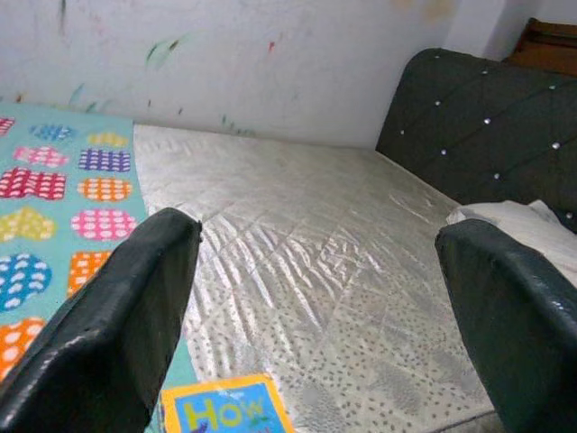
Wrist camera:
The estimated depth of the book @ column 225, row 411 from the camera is 18.7 in.
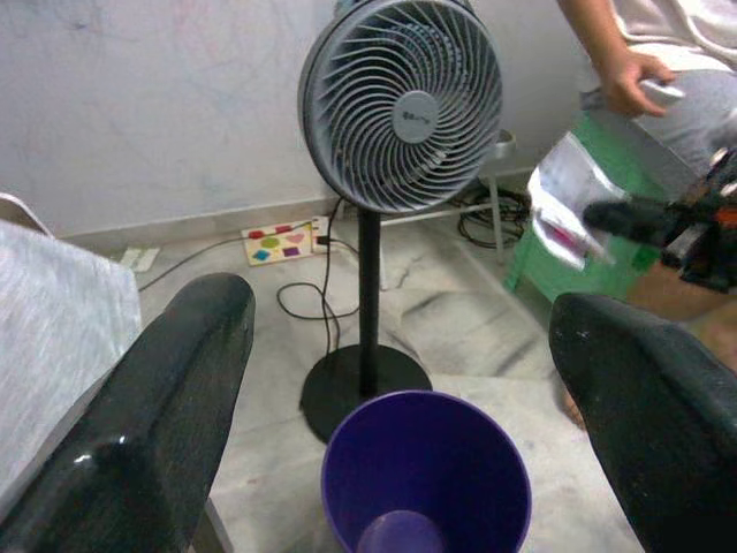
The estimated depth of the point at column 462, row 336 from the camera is 46.2 in.
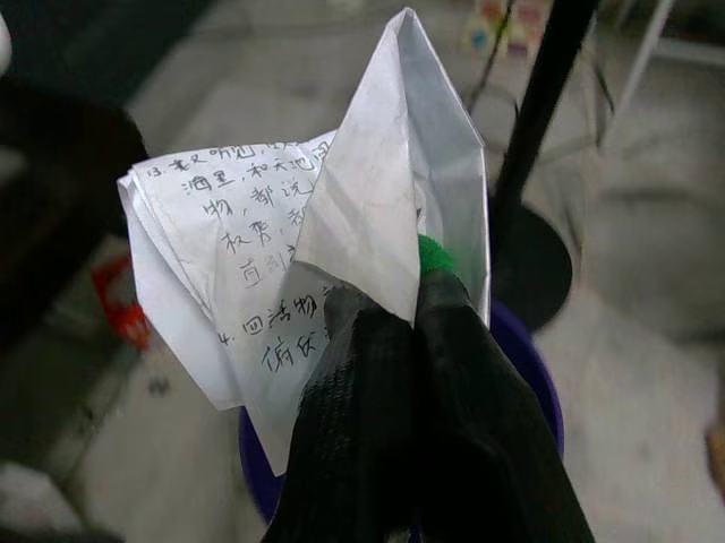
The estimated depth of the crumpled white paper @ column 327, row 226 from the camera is 3.6 in.
